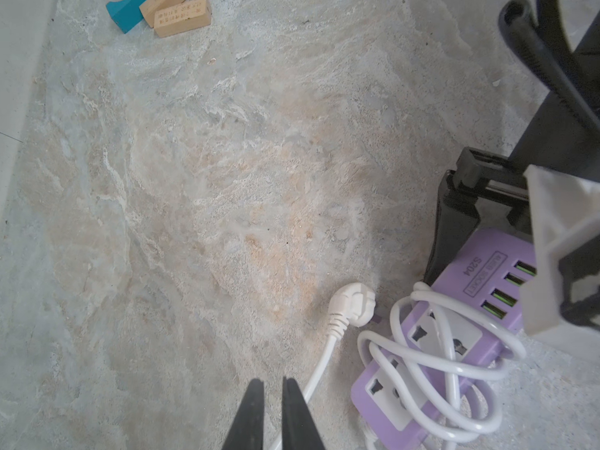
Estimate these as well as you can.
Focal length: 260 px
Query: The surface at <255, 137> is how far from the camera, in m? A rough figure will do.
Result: 0.30 m
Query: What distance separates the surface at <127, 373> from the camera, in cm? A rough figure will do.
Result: 27 cm
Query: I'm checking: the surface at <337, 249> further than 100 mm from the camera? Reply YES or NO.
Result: YES
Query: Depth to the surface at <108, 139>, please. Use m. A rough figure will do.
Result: 0.33 m
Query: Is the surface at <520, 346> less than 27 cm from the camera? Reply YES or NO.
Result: YES
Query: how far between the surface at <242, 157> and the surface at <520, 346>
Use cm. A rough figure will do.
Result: 27 cm
